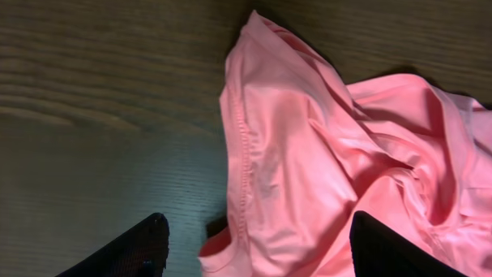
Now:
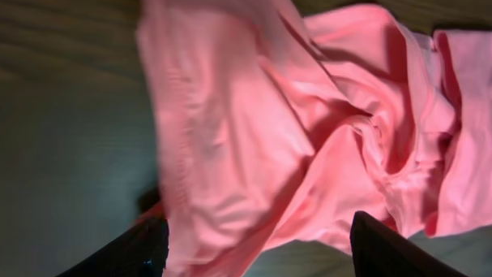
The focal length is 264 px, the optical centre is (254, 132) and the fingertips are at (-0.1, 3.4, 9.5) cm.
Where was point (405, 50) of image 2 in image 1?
[442, 112]
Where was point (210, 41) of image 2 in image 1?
[272, 106]
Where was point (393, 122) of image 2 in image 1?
[436, 175]
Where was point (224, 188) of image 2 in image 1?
[276, 222]
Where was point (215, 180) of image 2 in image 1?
[269, 215]
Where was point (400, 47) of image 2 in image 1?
[438, 108]
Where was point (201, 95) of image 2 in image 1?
[263, 145]
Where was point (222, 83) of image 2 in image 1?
[280, 136]
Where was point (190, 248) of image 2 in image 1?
[245, 272]
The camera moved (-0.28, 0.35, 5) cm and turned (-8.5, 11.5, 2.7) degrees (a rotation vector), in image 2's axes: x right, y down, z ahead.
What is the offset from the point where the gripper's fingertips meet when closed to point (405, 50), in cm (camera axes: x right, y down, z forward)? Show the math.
Match in image 1: (442, 112)
Lens distortion: small
Without the rotation = (442, 112) rotated by (8.5, -11.5, -2.7) degrees = (373, 69)
Shift in x = 373 - 405 = -32 px
Pixels from centre = 373 - 254 = 119 px
Depth = (focal length * move right - pixels from centre * move ahead) / shift = (264 * (-0.28) - 119 * 5) / (-32) = (-73.92 - 595) / (-32) = -668.92 / (-32) = 20.9 cm
Right of the camera = (x - centre x) * depth / focal length = (405 - 254) * 20.9 / 264 = 12.0 cm
Down from the camera = (y - centre y) * depth / focal length = (50 - 132) * 20.9 / 264 = -6.5 cm
From the fingertips = (right, down, depth) - fingertips = (12.0, -6.5, 20.9) - (-0.1, 3.4, 9.5) = (12.1, -9.9, 11.4) cm
Between the fingers? no
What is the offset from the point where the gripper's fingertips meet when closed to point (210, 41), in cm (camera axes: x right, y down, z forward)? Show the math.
Match in image 1: (272, 106)
Lens distortion: small
Without the rotation = (272, 106) rotated by (8.5, -11.5, -2.7) degrees = (216, 66)
Shift in y = 66 - 41 = 25 px
Pixels from centre = 66 - 132 = -66 px
Depth = (focal length * move down - pixels from centre * move ahead) / shift = (264 * 0.35 - (-66) * 5) / 25 = (92.4 - (-330)) / 25 = 422.4 / 25 = 16.9 cm
Right of the camera = (x - centre x) * depth / focal length = (210 - 254) * 16.9 / 264 = -2.8 cm
Down from the camera = (y - centre y) * depth / focal length = (41 - 132) * 16.9 / 264 = -5.8 cm
From the fingertips = (right, down, depth) - fingertips = (-2.8, -5.8, 16.9) - (-0.1, 3.4, 9.5) = (-2.7, -9.2, 7.4) cm
Between the fingers? no
